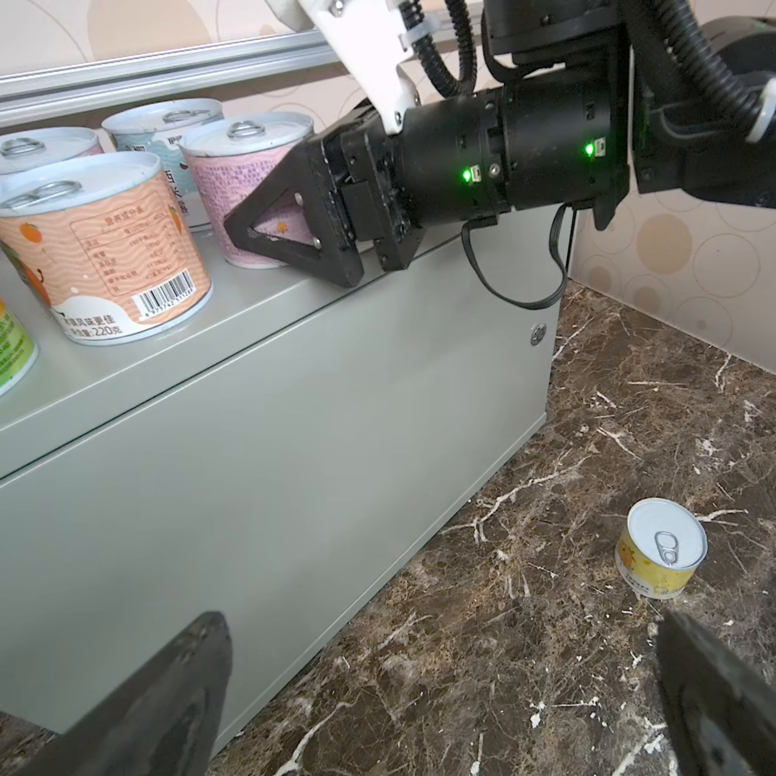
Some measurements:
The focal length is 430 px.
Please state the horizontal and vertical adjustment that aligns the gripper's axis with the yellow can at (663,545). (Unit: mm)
Go 223 mm right and 240 mm down.

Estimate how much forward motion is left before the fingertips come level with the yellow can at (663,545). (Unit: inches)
The yellow can at (663,545): 10.1 in.

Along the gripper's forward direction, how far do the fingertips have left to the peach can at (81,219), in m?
Roughly 0.130 m.

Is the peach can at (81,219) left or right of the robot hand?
It's left for the peach can at (81,219).

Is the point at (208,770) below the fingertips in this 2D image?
Yes.

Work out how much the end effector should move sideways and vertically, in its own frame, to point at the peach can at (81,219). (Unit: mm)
Shift 148 mm left and 65 mm up.

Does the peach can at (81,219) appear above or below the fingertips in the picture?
In the picture, the peach can at (81,219) is above the fingertips.

